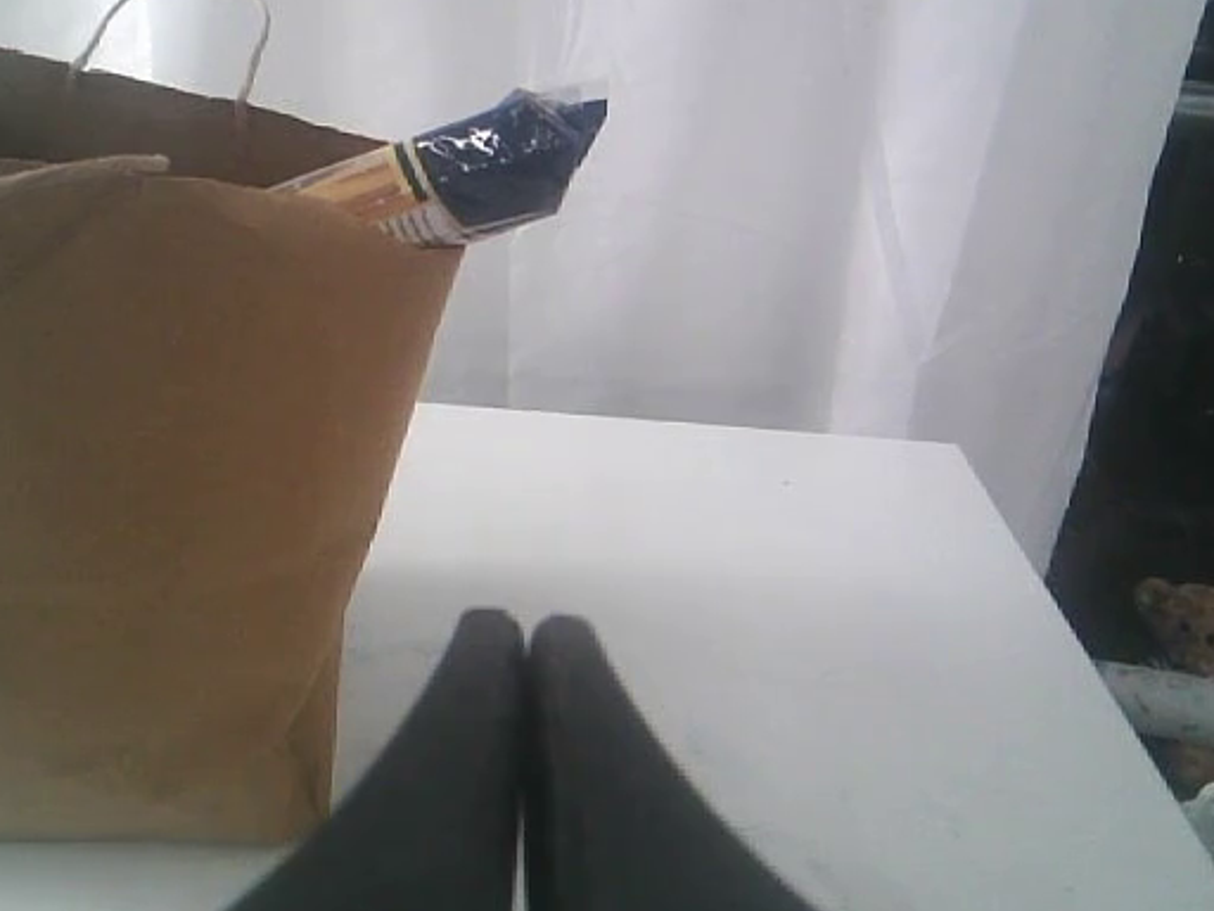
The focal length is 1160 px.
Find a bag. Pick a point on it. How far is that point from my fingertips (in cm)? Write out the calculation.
Where the fingertips would meet: at (521, 700), depth ~ 12.0 cm
Bag: at (84, 463), depth ~ 35.5 cm
Ahead = object depth - fingertip depth = 35.5 - 12.0 = 23.5 cm
Right of the fingertips ~ -13.3 cm
Down from the fingertips ~ -1.0 cm
Distance = sqrt(ahead**2 + right**2 + down**2) = sqrt(23.5**2 + (-13.3)**2 + (-1.0)**2) = 27.0 cm
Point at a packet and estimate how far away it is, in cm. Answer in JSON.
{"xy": [473, 157], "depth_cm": 41.4}
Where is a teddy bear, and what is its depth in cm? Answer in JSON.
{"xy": [1205, 632], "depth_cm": 146.9}
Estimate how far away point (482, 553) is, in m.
0.62
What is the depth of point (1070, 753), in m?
0.51
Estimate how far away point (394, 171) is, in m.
0.41
